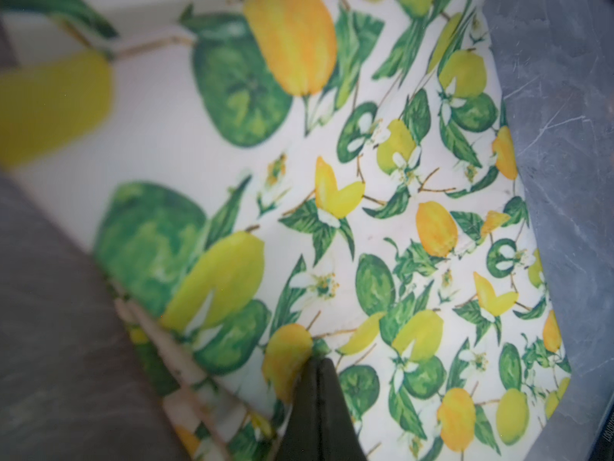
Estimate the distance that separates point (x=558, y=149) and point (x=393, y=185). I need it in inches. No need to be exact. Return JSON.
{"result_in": 8}

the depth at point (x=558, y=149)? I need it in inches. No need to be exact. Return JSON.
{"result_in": 8}

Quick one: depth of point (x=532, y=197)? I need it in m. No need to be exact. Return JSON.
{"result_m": 0.19}

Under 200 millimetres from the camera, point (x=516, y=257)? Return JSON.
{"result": true}

